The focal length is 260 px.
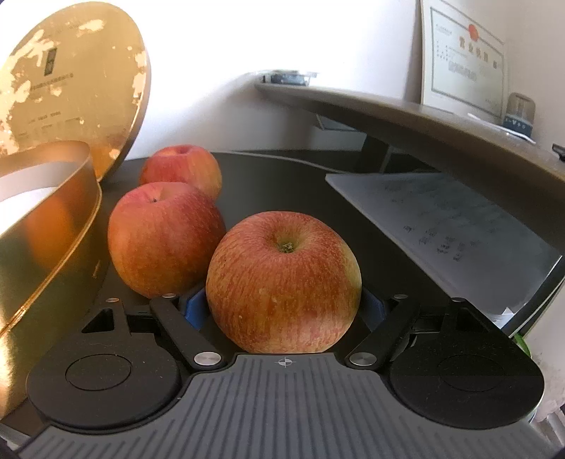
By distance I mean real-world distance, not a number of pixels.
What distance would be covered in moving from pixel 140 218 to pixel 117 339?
0.097 metres

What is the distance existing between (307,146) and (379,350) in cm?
48.9

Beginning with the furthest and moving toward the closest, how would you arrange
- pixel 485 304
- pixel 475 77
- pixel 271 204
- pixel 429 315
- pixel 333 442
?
pixel 475 77, pixel 271 204, pixel 485 304, pixel 429 315, pixel 333 442

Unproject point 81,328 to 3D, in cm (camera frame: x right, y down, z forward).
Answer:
(-6.8, 3.4, 6.1)

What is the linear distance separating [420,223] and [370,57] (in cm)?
37.3

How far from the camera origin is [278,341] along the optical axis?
0.091 meters

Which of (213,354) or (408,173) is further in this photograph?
(408,173)

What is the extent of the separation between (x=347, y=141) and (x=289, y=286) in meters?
0.495

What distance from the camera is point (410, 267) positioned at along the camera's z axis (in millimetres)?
219

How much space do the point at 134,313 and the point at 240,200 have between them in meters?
0.231

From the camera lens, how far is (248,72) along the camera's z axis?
405mm

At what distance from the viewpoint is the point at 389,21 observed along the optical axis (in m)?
0.398

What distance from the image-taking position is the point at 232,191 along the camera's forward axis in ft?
1.051

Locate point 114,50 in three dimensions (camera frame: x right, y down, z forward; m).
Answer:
(-0.249, -0.249, 0.252)

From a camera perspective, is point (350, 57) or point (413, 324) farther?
point (350, 57)

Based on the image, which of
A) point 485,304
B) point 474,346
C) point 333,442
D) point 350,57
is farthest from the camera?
point 350,57

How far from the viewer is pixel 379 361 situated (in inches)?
2.23

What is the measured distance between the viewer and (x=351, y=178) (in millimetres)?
376

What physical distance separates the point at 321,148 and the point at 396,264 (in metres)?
0.356

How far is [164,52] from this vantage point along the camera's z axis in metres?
0.341

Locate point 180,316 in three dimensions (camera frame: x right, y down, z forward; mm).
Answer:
(-36, 30, 77)

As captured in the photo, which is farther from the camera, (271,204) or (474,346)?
(271,204)

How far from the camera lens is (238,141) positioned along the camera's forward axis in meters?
0.469
